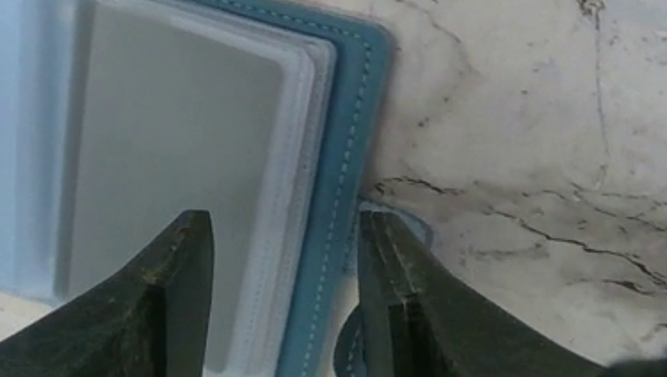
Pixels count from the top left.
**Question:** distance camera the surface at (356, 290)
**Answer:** Somewhere near 7.5 inches.

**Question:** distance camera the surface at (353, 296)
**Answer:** Somewhere near 7.5 inches.

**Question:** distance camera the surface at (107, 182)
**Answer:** Somewhere near 7.4 inches.

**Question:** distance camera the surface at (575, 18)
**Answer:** Somewhere near 5.9 inches.

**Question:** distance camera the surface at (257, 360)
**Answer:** Somewhere near 7.8 inches.

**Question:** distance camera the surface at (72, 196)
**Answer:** Somewhere near 7.7 inches.

